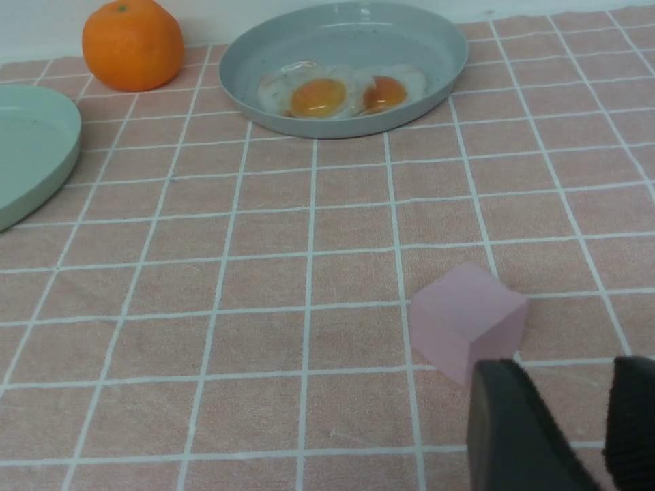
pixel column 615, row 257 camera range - 0.32m
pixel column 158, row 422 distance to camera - 0.27m
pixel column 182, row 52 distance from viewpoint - 0.50m
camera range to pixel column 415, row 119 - 0.43m
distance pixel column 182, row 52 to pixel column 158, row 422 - 0.33m
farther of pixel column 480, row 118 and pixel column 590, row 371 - pixel column 480, row 118
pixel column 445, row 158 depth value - 0.40m
